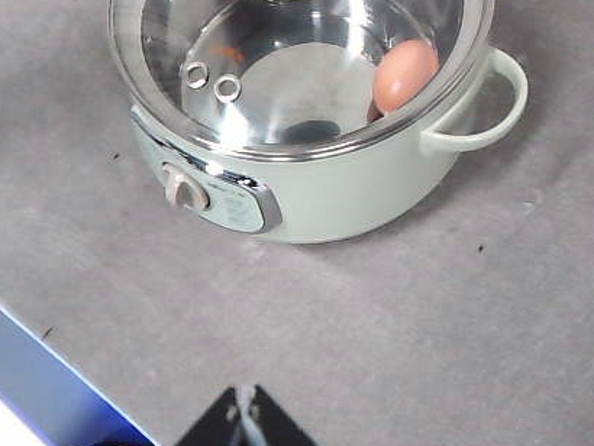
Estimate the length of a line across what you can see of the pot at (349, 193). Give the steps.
Actual size ~ 23.9 cm
Edge pixels: (128, 88), (529, 88)
Size in pixels = 529 - 128 = 401 px
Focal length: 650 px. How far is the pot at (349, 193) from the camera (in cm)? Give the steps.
Distance = focal length * actual size / size in pixels = 650 * 23.9 / 401 = 38.7 cm
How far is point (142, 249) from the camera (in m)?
0.51
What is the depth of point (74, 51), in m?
0.59
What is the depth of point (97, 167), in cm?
54.7
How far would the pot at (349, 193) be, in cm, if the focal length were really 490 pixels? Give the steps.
Distance = focal length * actual size / size in pixels = 490 * 23.9 / 401 = 29.2 cm
